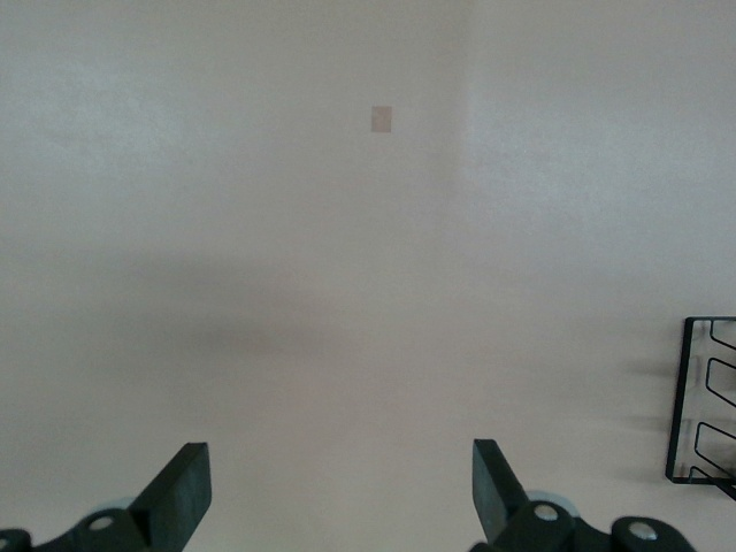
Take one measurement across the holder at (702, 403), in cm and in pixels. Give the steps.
True size ~ 22.9 cm
Edge pixels: (700, 316), (700, 483)
Apparent size = 483 - 316 = 167 px
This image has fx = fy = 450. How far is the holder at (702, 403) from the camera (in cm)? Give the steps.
Depth = focal length * true size / apparent size = 450 * 22.9 / 167 = 61.7 cm
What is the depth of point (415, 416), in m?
0.588
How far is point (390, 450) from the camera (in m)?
0.595
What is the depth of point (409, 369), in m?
0.578
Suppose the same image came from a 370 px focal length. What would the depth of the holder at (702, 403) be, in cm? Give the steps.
Depth = focal length * true size / apparent size = 370 * 22.9 / 167 = 50.7 cm
